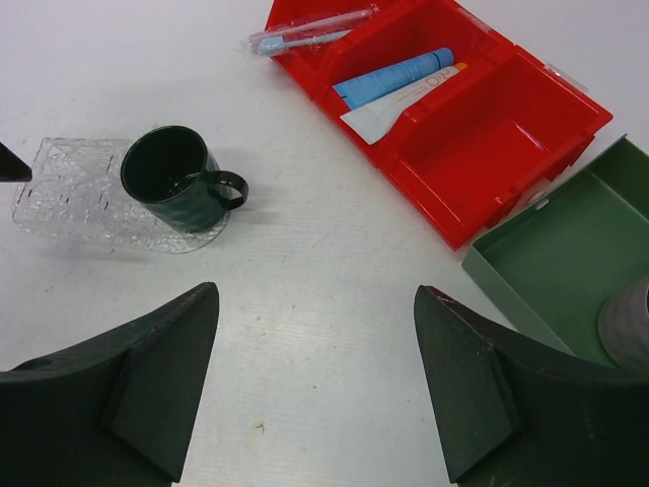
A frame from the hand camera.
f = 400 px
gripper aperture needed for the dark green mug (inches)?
~3.1 inches
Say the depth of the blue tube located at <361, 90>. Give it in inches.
~17.3 inches
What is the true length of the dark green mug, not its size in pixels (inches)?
~4.5 inches
